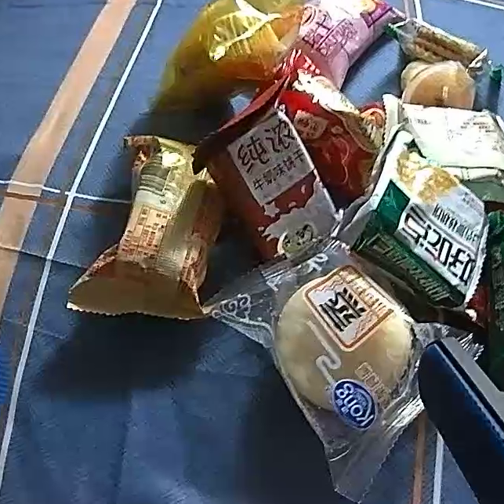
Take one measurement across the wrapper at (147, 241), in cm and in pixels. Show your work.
Actual span ≈ 8.5 cm
Edge pixels: (134, 312), (167, 138)
Span in pixels = √((167 - 134)² + (312 - 138)²) = 177 px
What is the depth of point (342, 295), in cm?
17.7
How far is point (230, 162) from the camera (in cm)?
20.3
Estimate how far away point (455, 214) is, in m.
0.191
